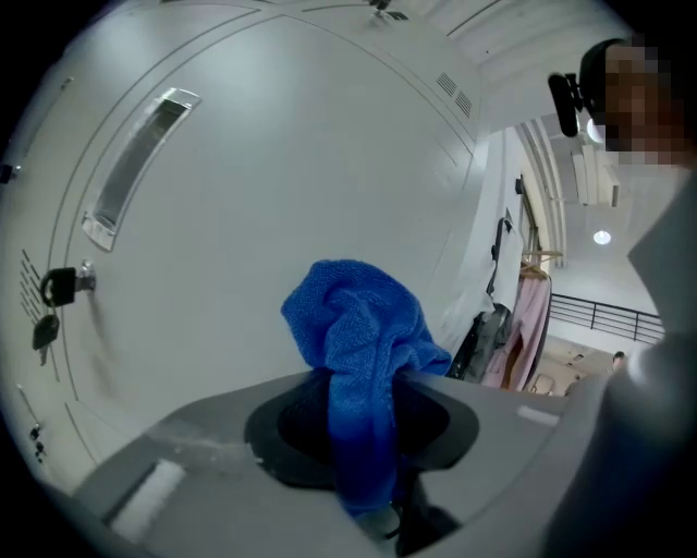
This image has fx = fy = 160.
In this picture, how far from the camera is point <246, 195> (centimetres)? 6.7 cm
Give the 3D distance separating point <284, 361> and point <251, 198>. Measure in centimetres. 9.1 cm
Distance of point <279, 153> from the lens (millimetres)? 69 mm
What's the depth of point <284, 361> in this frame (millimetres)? 88 mm
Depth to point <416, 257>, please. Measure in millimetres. 115 mm
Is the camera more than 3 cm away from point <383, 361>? Yes
